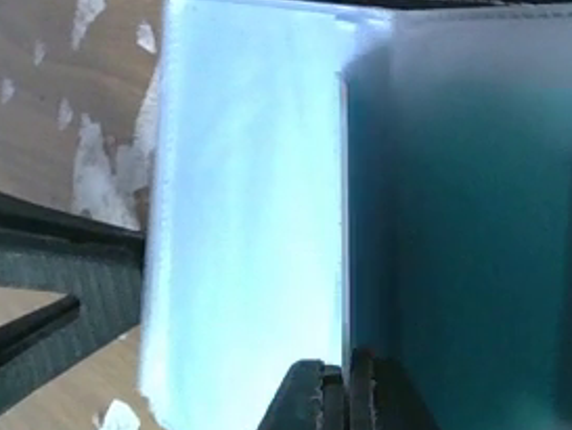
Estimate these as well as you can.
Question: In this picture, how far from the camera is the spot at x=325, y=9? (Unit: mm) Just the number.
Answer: 135

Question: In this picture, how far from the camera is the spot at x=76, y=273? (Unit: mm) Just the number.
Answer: 187

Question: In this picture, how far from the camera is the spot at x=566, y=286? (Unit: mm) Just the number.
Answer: 103

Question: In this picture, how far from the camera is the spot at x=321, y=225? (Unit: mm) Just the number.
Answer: 141

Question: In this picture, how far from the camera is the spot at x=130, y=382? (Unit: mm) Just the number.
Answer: 231

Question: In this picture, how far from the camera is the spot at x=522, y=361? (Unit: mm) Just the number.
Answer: 110

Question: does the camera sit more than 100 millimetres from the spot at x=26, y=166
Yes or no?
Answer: yes

